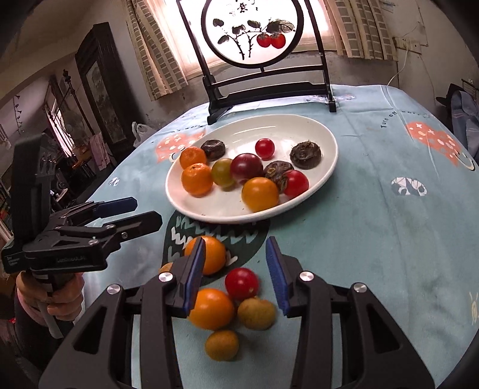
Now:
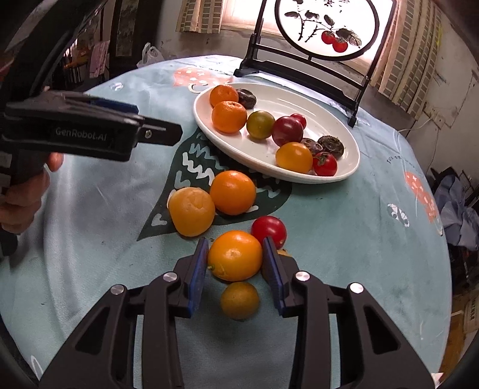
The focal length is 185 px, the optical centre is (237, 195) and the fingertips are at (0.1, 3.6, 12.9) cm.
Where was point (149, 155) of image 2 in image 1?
[147, 240]
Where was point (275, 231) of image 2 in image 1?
[243, 283]
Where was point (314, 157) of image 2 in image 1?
[277, 183]
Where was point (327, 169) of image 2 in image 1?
[296, 188]
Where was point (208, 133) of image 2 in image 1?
[177, 208]
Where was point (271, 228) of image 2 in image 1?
[240, 281]
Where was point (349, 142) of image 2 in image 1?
[325, 136]
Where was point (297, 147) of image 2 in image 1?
[253, 184]
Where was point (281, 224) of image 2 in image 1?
[250, 274]
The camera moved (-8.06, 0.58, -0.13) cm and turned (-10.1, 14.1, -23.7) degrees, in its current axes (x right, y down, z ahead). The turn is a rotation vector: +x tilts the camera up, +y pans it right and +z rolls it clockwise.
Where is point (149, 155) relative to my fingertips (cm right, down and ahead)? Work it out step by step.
In image 1: (147, 240)
Lens distortion: too large to triangulate
Estimated depth: about 19.6 cm
Right of the camera: about -10.3 cm
Down from the camera: about -4.7 cm
From the fingertips = (right, down, depth) - fingertips = (-10.3, -4.7, 19.6) - (0.1, 3.6, 12.9) = (-10.4, -8.3, 6.7) cm
Between the fingers? no
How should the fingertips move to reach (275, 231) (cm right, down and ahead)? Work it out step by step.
In image 1: (243, 283)
Lens distortion: small
Corrected for the turn = (243, 283) rotated by (10.1, -14.1, 23.7) degrees = (170, 235)
Disparity in x = 170 - 275 = -105 px
Pixels from centre = 170 - 237 = -67 px
Depth = (focal length * move right - pixels from centre * move ahead) / disparity = (185 * (-8.06) - (-67) * (-0.13)) / (-105) = (-1491.1 - 8.71) / (-105) = -1499.81 / (-105) = 14.3 cm
Right of the camera = (x - centre x) * depth / focal length = (275 - 237) * 14.3 / 185 = 2.9 cm
Down from the camera = (y - centre y) * depth / focal length = (231 - 195) * 14.3 / 185 = 2.8 cm
From the fingertips = (right, down, depth) - fingertips = (2.9, 2.8, 14.3) - (0.1, 3.6, 12.9) = (2.8, -0.8, 1.4) cm
Between the fingers? no
